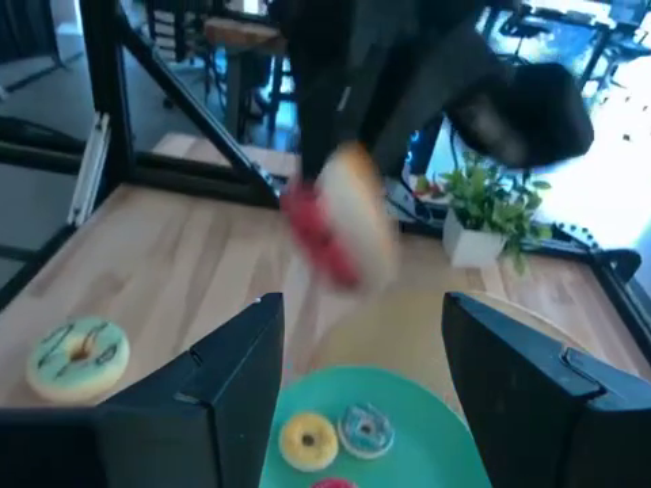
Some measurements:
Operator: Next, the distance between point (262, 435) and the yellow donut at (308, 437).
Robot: about 31.4 cm
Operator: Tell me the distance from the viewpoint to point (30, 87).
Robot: about 273.1 cm
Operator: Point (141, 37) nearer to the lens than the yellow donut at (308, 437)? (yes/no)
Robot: no
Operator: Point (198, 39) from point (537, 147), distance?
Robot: about 164.0 cm
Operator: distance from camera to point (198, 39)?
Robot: about 157.2 cm
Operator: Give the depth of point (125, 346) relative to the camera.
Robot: about 41.2 cm
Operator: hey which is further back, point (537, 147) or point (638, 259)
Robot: point (638, 259)
